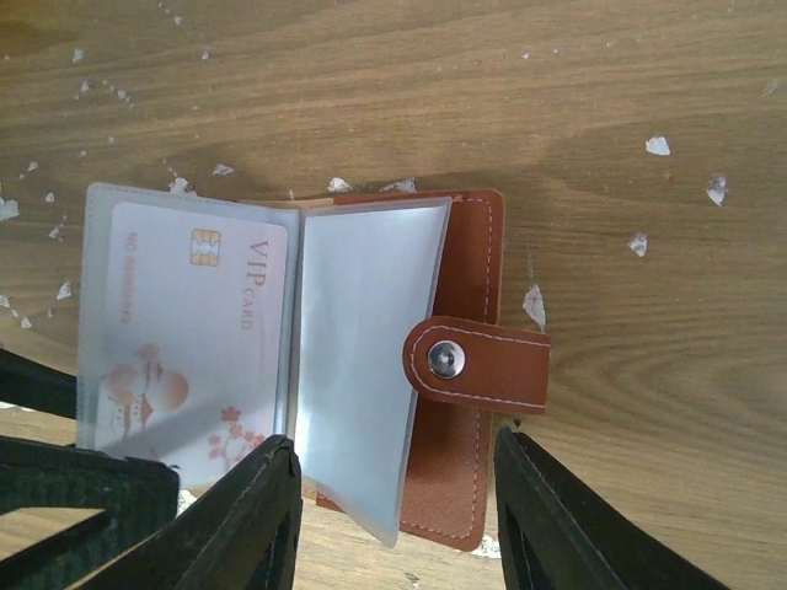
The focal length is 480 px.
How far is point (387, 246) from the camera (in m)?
0.138
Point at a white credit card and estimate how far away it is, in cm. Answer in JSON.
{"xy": [194, 279], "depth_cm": 14.9}
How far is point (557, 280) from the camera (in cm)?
15.4
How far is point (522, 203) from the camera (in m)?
0.158
